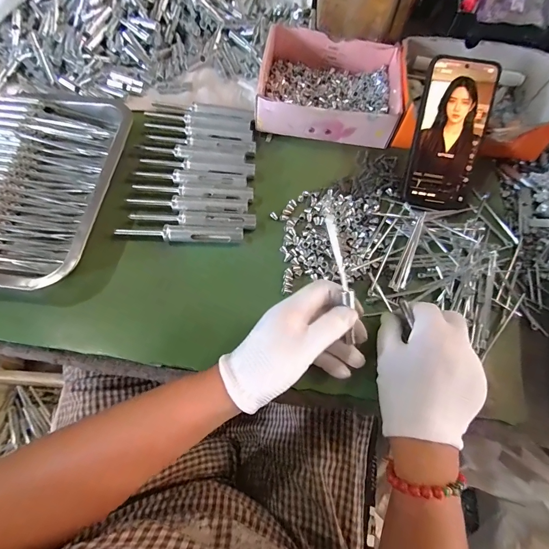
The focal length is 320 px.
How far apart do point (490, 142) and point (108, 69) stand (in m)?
0.518

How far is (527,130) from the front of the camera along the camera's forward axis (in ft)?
1.188

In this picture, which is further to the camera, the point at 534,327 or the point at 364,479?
the point at 364,479

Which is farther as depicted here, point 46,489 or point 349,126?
point 349,126

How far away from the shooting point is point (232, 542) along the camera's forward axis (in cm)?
26.0

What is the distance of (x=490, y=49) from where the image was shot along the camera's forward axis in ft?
1.384

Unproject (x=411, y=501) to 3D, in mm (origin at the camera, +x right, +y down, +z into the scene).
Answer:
(105, 173, 244)

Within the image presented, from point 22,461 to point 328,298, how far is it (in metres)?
0.268

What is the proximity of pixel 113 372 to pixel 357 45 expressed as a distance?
50.0cm

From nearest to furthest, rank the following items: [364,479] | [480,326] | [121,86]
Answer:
[480,326]
[364,479]
[121,86]

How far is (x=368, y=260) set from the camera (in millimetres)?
358

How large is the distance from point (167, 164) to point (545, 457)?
0.762 meters

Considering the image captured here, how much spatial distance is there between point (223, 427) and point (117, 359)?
223mm

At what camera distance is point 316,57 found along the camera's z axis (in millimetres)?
446

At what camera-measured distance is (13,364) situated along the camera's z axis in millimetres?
774

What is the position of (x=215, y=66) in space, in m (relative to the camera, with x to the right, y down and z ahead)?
(-0.087, -0.303, 0.467)

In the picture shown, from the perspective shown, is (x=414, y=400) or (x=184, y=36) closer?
(x=414, y=400)

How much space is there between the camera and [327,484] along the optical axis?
0.374 meters

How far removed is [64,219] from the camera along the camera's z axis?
1.273ft

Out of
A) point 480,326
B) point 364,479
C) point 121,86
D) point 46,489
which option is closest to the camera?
point 46,489

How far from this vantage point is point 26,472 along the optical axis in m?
0.235

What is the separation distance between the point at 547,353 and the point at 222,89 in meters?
0.513

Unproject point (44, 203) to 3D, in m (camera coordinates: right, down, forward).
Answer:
(-0.279, -0.086, 0.389)
